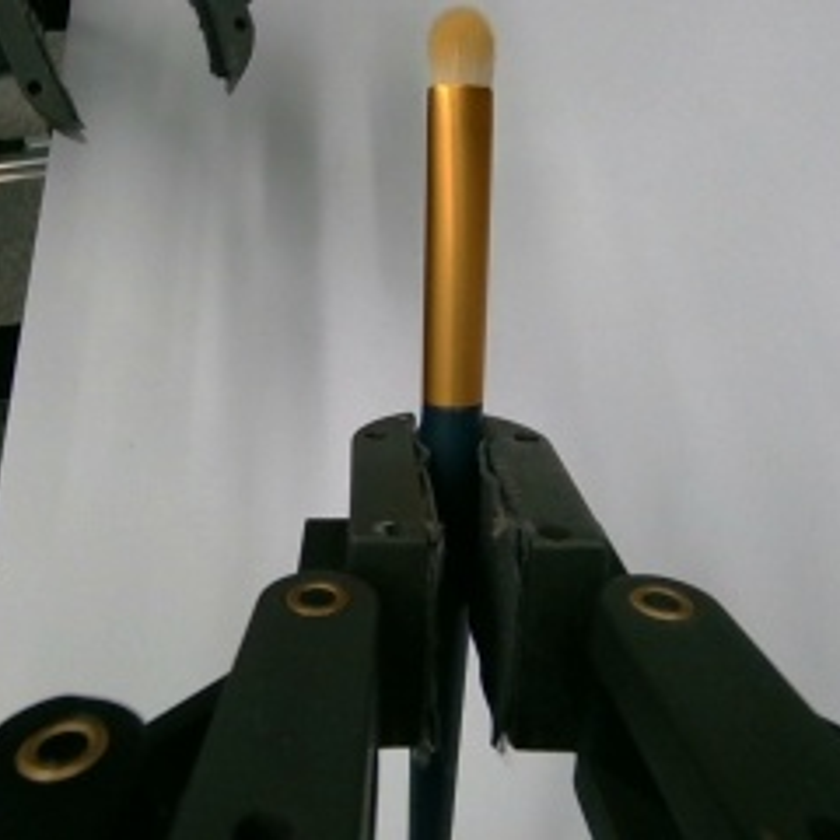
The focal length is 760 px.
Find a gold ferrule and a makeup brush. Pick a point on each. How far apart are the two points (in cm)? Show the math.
Gold ferrule: at (456, 211), depth ≈ 8.8 cm
Makeup brush: at (463, 47), depth ≈ 8.6 cm
Offset in the image plane ≈ 1.8 cm
Depth offset = 8.8 - 8.6 = 0.2 cm
Straight-line distance = √(offset in the image plane² + depth offset²) = √(1.8² + 0.2²) = 1.8 cm
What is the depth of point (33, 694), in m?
0.219
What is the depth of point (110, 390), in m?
0.265
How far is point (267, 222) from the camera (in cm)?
29.1
